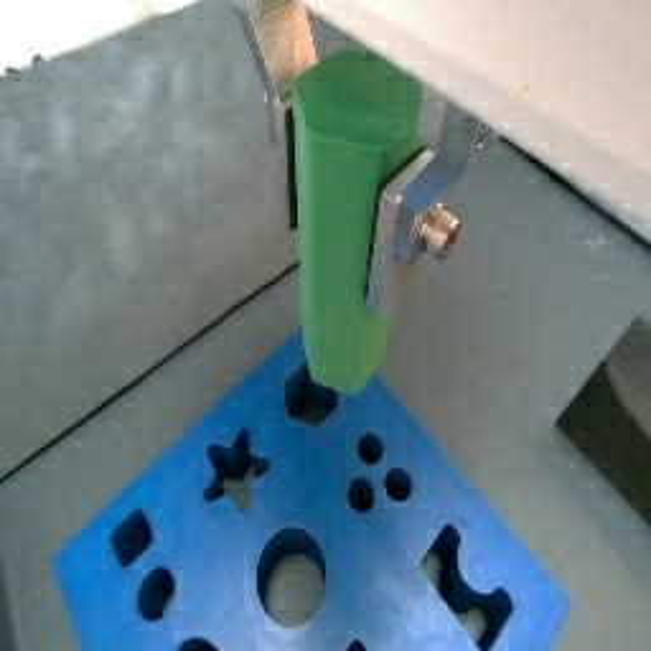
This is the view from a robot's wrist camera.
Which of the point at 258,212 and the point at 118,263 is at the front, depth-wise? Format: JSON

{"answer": "point at 118,263"}

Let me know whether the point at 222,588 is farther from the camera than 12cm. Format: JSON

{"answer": true}

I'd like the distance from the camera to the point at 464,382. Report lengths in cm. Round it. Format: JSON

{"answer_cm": 36}

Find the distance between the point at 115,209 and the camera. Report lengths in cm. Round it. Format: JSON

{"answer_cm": 34}

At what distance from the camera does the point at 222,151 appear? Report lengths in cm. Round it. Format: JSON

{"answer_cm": 38}

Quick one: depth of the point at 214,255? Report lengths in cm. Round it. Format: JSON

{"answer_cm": 38}

